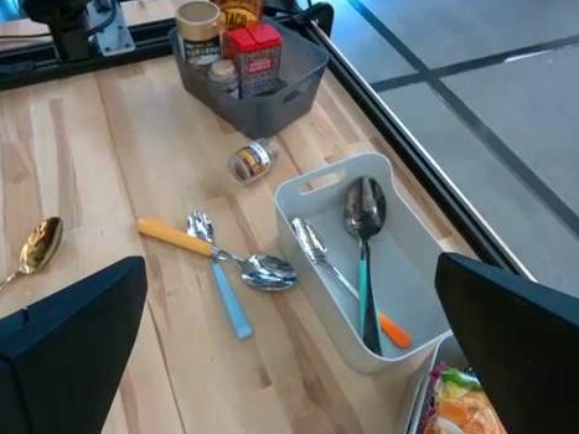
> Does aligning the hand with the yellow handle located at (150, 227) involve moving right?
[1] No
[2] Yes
[1] No
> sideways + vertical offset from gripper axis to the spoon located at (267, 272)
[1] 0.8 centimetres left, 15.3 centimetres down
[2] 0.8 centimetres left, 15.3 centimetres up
[1] 0.8 centimetres left, 15.3 centimetres down
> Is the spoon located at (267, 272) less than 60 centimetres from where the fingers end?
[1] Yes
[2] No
[1] Yes
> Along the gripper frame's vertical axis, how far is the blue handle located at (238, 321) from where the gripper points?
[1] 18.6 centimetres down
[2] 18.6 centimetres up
[1] 18.6 centimetres down
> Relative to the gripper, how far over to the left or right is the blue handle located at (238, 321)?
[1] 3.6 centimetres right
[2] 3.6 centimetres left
[2] 3.6 centimetres left
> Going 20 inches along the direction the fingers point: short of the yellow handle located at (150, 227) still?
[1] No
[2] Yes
[1] No
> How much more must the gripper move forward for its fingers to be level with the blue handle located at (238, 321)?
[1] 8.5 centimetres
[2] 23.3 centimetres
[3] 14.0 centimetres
[2] 23.3 centimetres
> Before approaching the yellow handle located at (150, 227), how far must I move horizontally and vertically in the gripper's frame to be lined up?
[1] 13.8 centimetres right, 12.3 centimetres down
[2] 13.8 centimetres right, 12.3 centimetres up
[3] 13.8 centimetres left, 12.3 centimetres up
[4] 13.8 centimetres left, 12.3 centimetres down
[4] 13.8 centimetres left, 12.3 centimetres down
